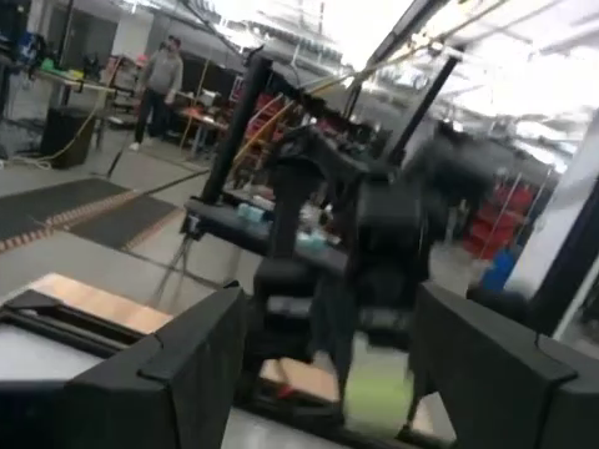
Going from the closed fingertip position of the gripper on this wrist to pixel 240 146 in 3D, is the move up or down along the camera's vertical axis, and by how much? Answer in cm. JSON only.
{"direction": "up", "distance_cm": 22.1}

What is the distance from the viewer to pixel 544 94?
13.713 feet

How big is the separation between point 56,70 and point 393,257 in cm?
479.9

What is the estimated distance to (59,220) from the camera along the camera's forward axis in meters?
2.862

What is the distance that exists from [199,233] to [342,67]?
4.342 m

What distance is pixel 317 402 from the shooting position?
64.7 centimetres

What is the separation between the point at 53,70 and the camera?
399.9 centimetres

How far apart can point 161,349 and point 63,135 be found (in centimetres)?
445.8

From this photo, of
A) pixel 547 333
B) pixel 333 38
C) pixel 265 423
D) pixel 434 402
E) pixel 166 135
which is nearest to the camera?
pixel 547 333

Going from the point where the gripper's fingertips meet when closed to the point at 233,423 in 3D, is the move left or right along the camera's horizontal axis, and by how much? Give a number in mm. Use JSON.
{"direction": "left", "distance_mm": 102}

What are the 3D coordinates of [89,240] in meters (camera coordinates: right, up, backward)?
(-1.443, -0.107, -2.751)

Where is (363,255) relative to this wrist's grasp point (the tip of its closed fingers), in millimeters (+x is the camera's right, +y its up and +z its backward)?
(37, -2, -185)

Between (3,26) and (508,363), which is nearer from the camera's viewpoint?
(508,363)

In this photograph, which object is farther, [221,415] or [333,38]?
[333,38]

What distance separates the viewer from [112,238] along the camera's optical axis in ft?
9.498

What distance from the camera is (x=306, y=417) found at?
0.597 m

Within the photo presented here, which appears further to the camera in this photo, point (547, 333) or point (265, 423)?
point (265, 423)

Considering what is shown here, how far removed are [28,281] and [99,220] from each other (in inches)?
42.56

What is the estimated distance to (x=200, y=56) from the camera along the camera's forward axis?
5125 millimetres

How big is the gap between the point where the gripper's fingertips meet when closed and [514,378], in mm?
51

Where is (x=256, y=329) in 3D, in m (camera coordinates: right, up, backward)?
(-0.060, -0.147, -0.563)

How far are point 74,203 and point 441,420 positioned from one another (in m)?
3.248

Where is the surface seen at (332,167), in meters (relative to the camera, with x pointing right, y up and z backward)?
(0.037, 0.064, -0.454)

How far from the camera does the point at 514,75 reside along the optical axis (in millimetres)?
4295

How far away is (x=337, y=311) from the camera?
28.2 cm

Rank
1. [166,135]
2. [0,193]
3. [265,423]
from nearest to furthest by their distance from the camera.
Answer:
[265,423], [0,193], [166,135]

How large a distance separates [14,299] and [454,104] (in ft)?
15.780
